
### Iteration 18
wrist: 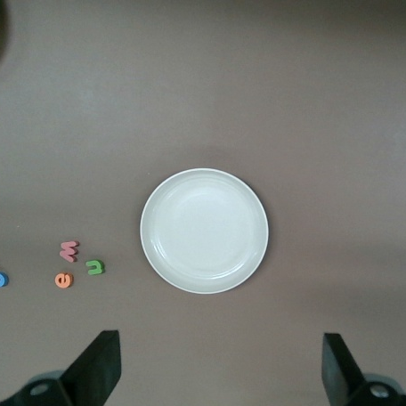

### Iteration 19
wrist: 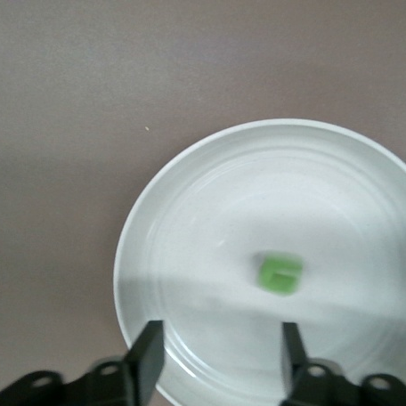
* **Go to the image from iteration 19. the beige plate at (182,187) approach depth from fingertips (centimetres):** 4.6
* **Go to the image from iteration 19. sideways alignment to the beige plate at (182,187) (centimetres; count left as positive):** +2.6
